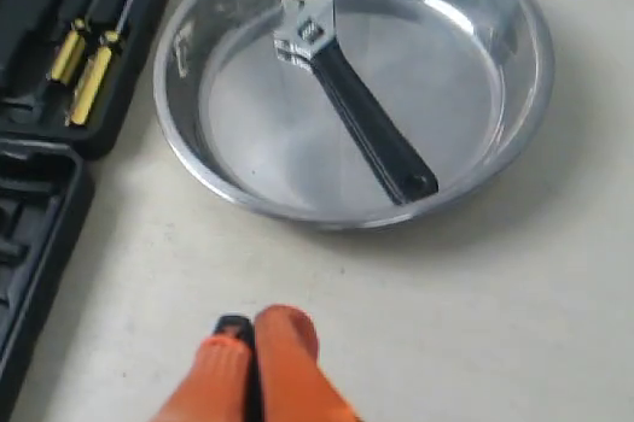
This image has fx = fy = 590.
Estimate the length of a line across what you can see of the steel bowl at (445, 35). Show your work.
Actual span ≈ 22.0 cm
Edge pixels: (155, 81), (552, 81)
Apparent span = 552 - 155 = 397 px
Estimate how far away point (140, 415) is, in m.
0.303
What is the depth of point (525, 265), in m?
0.309
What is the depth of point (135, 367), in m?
0.315
